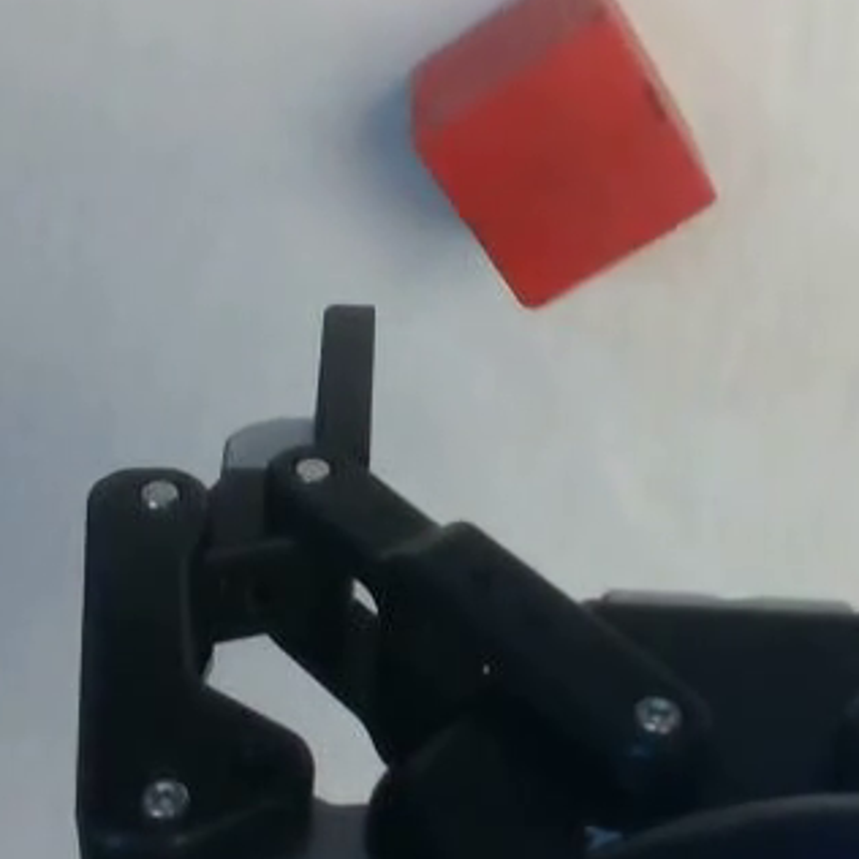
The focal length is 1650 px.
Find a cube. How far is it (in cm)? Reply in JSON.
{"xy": [561, 126], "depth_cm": 34.6}
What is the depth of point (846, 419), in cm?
44.5
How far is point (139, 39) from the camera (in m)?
0.387
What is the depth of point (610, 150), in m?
0.349
